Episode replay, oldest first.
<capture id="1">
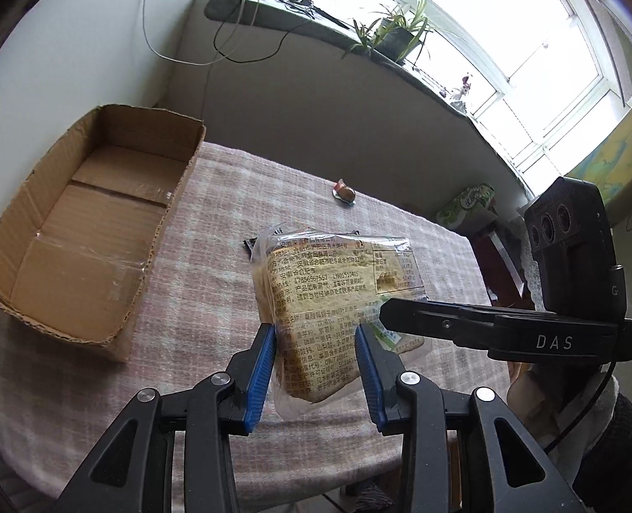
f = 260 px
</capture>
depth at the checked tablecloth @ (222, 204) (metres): 0.28
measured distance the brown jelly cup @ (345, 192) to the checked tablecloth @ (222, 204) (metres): 0.19
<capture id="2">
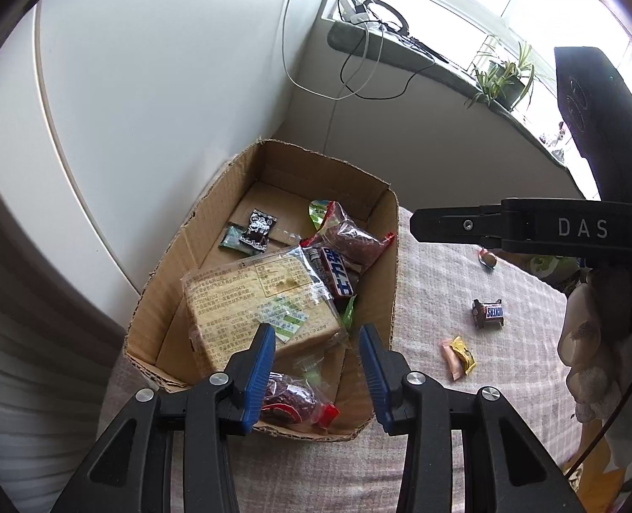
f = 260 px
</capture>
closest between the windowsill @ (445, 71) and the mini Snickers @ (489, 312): mini Snickers
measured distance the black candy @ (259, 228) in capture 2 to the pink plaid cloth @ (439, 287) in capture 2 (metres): 0.23
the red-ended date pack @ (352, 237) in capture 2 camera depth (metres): 0.23
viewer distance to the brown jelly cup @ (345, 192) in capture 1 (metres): 0.39
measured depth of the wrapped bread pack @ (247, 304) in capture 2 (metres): 0.18
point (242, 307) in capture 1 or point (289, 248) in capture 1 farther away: point (242, 307) in capture 1
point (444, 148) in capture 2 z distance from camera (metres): 0.61
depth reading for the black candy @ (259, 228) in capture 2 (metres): 0.25
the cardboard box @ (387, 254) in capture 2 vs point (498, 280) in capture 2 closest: cardboard box @ (387, 254) in capture 2
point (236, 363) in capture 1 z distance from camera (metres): 0.09
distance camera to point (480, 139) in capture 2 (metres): 0.55
